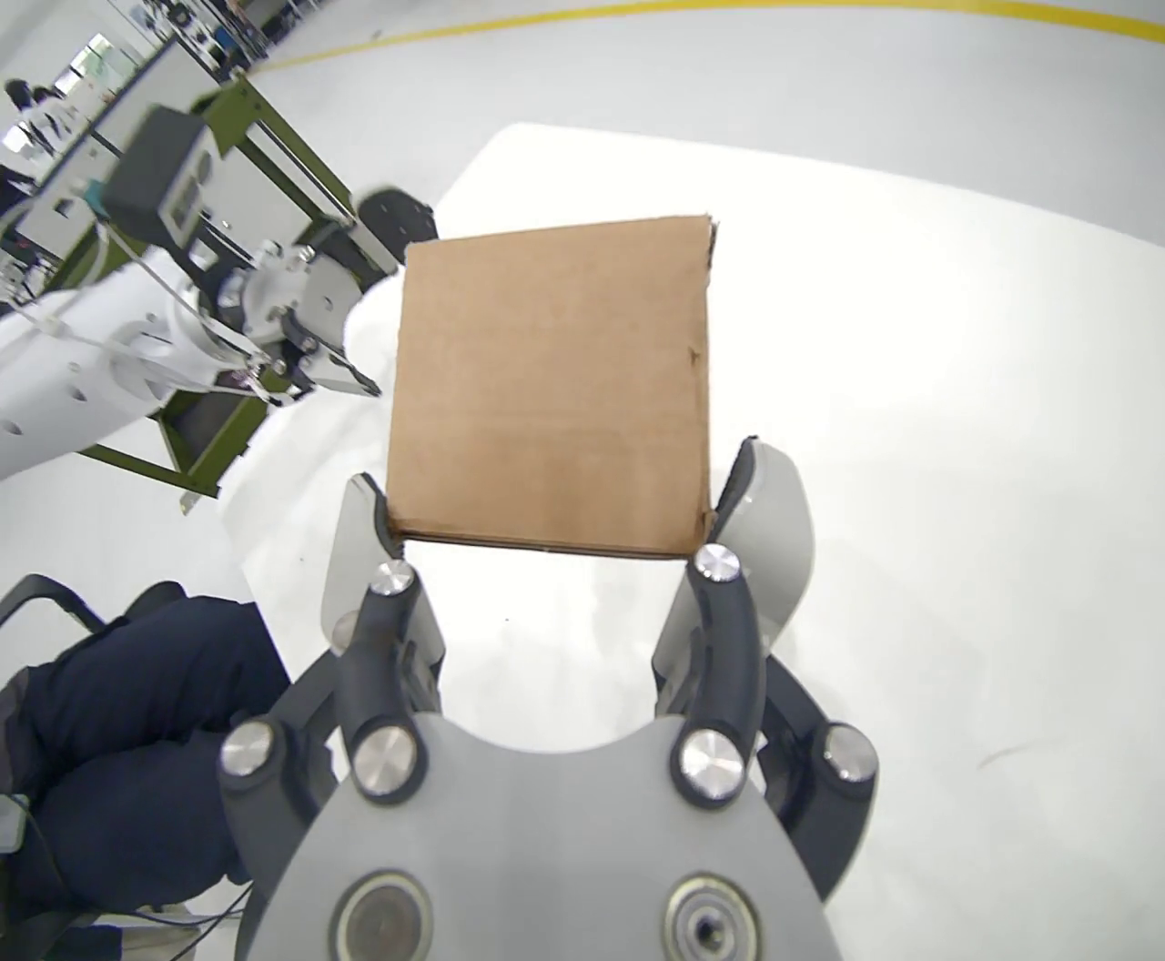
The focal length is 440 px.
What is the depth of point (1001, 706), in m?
0.180
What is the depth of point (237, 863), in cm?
46.8
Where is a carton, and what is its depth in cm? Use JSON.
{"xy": [551, 390], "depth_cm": 10.3}
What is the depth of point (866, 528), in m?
0.230
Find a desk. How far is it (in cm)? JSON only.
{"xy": [911, 363], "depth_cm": 24.7}
